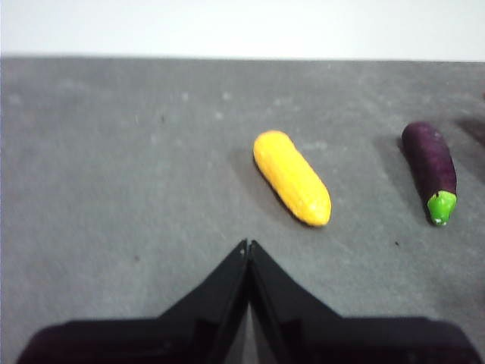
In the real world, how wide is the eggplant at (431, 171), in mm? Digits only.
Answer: 42
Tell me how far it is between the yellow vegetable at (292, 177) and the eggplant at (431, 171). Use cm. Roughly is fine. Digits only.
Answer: 15
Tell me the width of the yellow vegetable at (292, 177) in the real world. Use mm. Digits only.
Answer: 43
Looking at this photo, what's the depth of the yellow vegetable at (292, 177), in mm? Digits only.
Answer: 317
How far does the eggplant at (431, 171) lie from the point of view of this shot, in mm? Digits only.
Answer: 350
